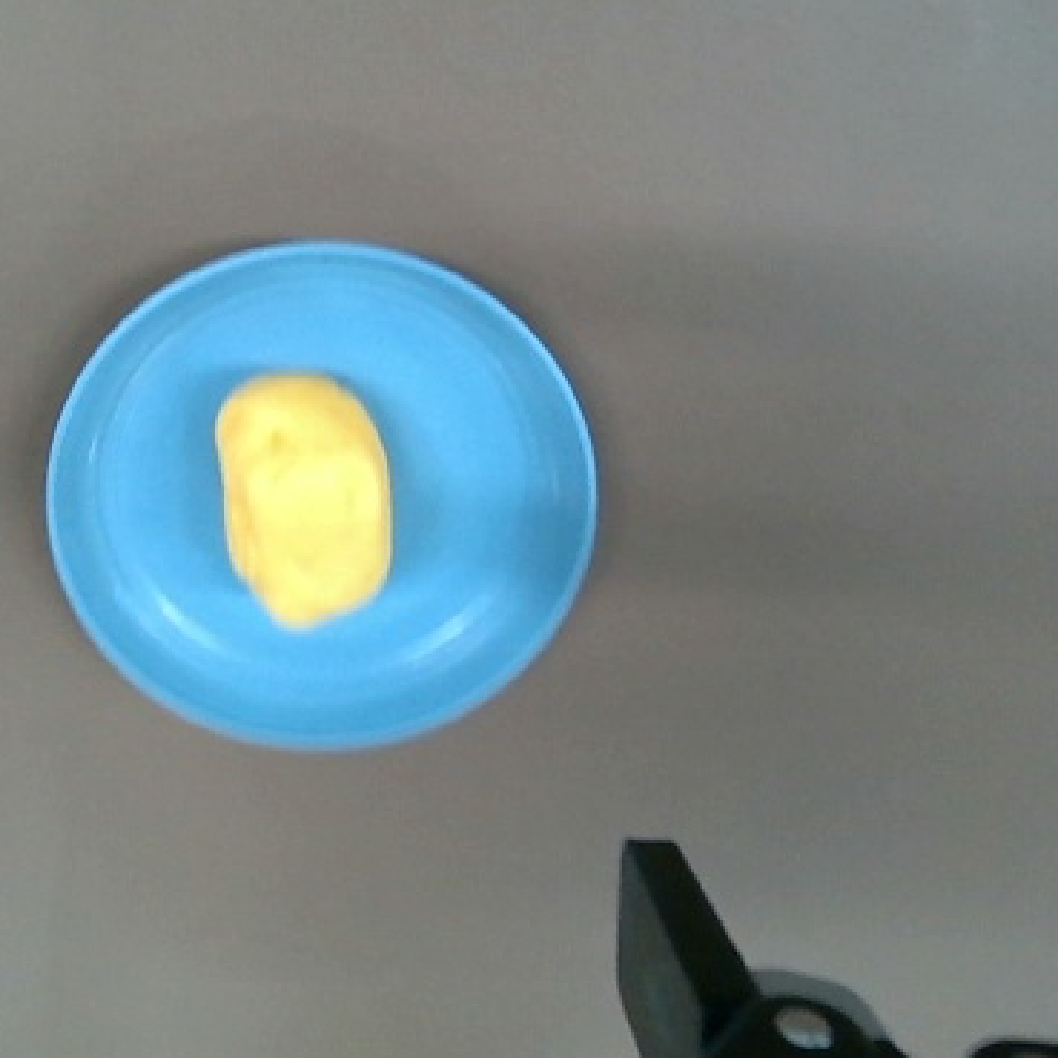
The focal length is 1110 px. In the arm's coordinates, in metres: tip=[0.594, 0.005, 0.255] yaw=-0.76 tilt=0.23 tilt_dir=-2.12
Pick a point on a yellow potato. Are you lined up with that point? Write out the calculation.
Yellow potato: pixel (302, 457)
Where the gripper would land: (304, 417)
Error right in the picture ≈ -0.002 m
Error up in the picture ≈ -0.011 m
Picture right, in the arm's axes = (cos(yaw), sin(yaw)) = (cos(-0.76), sin(-0.76)) = (0.725, -0.689)
Picture up, in the arm's axes = (-sin(yaw), cos(yaw)) = (0.689, 0.725)
Move = error right · picture right + error up · picture up = -0.002 · (0.725, -0.689) + (-0.011) · (0.689, 0.725) = (-0.009, -0.007) m
New position = tip + move = (0.594, 0.005) + (-0.009, -0.007) = (0.585, -0.002) m
Distance to move = √((-0.009)² + (-0.007)²) = 0.011 m
Lined up (within 0.02 m)? 0.011 < 0.02, so yes
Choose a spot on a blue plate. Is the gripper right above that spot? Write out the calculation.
Blue plate: pixel (494, 483)
Where the gripper would land: (304, 417)
Error right in the picture ≈ 0.069 m
Error up in the picture ≈ -0.035 m
Picture right, in the arm's axes = (cos(yaw), sin(yaw)) = (cos(-0.76), sin(-0.76)) = (0.725, -0.689)
Picture up, in the arm's axes = (-sin(yaw), cos(yaw)) = (0.689, 0.725)
Move = error right · picture right + error up · picture up = 0.069 · (0.725, -0.689) + (-0.035) · (0.689, 0.725) = (0.026, -0.073) m
New position = tip + move = (0.594, 0.005) + (0.026, -0.073) = (0.620, -0.068) m
Distance to move = √(0.026² + (-0.073)²) = 0.077 m
Lined up (within 0.02 m)? 0.077 ≥ 0.02, so no
